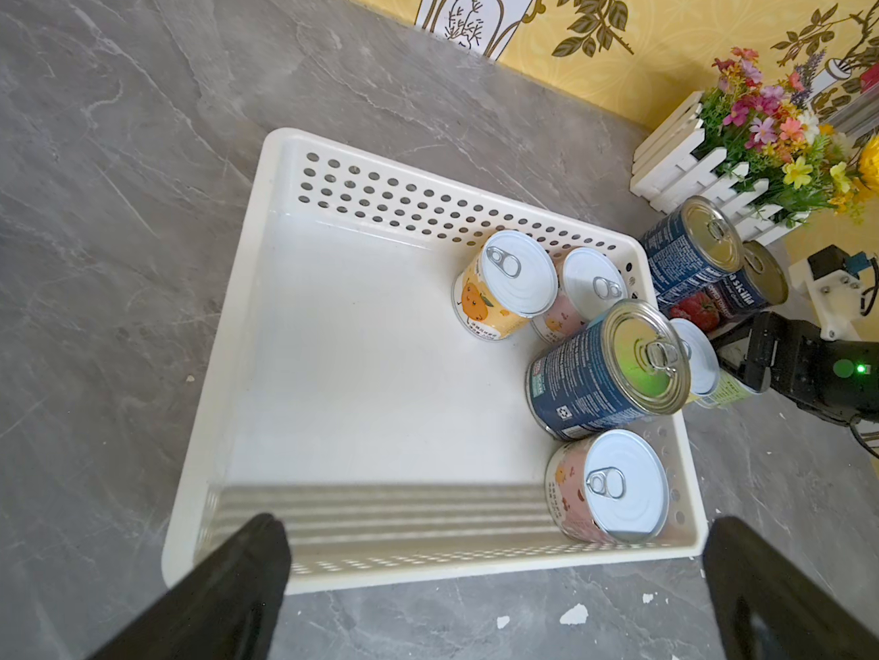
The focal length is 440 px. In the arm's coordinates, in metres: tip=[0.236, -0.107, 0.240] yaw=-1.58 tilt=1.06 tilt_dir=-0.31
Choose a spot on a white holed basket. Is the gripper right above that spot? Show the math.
White holed basket: pixel (364, 429)
Spot straight below the gripper: (314, 550)
Gap right in the image ≈ 0.022 m
Gap up in the image ≈ 0.073 m
Image right, in the arm's axes = (cos(yaw), sin(yaw)) = (cos(-1.58), sin(-1.58)) = (-0.009, -1.000)
Image up, in the arm's axes = (-sin(yaw), cos(yaw)) = (1.000, -0.009)
Move = gap right × image right + gap up × image up = 0.022 × (-0.009, -1.000) + 0.073 × (1.000, -0.009) = (0.073, -0.023) m
Target = tip + move = (0.236, -0.107) + (0.073, -0.023) = (0.309, -0.130) m
Length of the move = √(0.073² + (-0.023)²) = 0.077 m
Lined up (within 0.02 m)? 0.077 ≥ 0.02, so no
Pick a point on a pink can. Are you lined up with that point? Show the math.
Pink can: pixel (606, 473)
Spot straight below the gripper: (314, 550)
Gap right in the image ≈ 0.191 m
Gap up in the image ≈ 0.047 m
Image right, in the arm's axes = (cos(yaw), sin(yaw)) = (cos(-1.58), sin(-1.58)) = (-0.009, -1.000)
Image up, in the arm's axes = (-sin(yaw), cos(yaw)) = (1.000, -0.009)
Move = gap right × image right + gap up × image up = 0.191 × (-0.009, -1.000) + 0.047 × (1.000, -0.009) = (0.045, -0.191) m
Target = tip + move = (0.236, -0.107) + (0.045, -0.191) = (0.281, -0.298) m
Length of the move = √(0.045² + (-0.191)²) = 0.196 m
Lined up (within 0.02 m)? 0.196 ≥ 0.02, so no
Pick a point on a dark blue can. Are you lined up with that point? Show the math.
Dark blue can: pixel (693, 246)
Spot straight below the gripper: (314, 550)
Gap right in the image ≈ 0.297 m
Gap up in the image ≈ 0.245 m
Image right, in the arm's axes = (cos(yaw), sin(yaw)) = (cos(-1.58), sin(-1.58)) = (-0.009, -1.000)
Image up, in the arm's axes = (-sin(yaw), cos(yaw)) = (1.000, -0.009)
Move = gap right × image right + gap up × image up = 0.297 × (-0.009, -1.000) + 0.245 × (1.000, -0.009) = (0.242, -0.299) m
Target = tip + move = (0.236, -0.107) + (0.242, -0.299) = (0.478, -0.406) m
Length of the move = √(0.242² + (-0.299)²) = 0.385 m
Lined up (within 0.02 m)? 0.385 ≥ 0.02, so no
